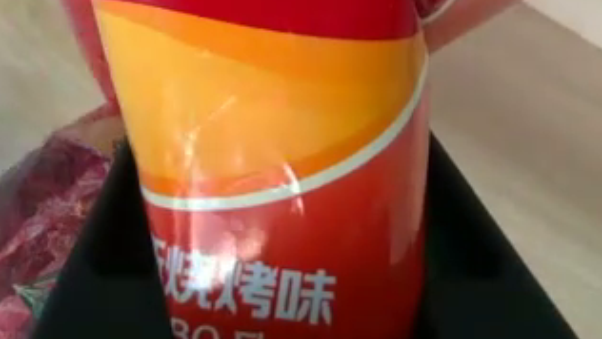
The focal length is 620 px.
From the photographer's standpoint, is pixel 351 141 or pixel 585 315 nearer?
pixel 351 141

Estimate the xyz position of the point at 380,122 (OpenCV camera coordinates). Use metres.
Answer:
(0.008, -0.005, 0.068)

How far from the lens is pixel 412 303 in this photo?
0.077 meters

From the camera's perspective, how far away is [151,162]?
0.070 m

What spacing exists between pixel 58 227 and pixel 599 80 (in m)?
0.420

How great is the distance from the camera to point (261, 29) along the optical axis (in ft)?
0.212

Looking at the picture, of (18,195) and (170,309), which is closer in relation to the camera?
(170,309)

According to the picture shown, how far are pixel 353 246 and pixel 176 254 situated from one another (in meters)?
0.020

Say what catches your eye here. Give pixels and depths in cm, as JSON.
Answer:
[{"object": "chip bag", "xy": [260, 98], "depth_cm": 6.6}]

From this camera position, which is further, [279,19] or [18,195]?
[18,195]

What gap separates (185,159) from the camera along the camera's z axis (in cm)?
6.8

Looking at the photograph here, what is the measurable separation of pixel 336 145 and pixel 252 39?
0.047ft

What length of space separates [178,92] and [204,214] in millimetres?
14

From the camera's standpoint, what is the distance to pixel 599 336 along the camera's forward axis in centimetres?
34.7

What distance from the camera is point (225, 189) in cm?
6.8

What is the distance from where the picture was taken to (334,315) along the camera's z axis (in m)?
0.072

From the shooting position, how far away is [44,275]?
91 millimetres

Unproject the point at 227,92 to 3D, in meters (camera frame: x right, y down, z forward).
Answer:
(-0.008, -0.008, 0.066)
